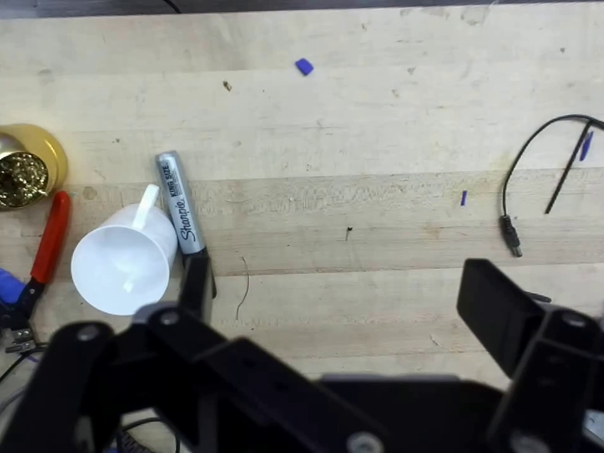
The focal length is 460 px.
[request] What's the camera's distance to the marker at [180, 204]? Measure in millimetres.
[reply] 394 millimetres
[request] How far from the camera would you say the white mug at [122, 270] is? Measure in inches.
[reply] 13.5 inches
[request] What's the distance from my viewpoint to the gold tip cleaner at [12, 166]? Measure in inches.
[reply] 13.6 inches
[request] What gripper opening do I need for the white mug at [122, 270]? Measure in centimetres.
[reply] 9.0 centimetres
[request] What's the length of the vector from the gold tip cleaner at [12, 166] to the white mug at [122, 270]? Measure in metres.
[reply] 0.114 metres
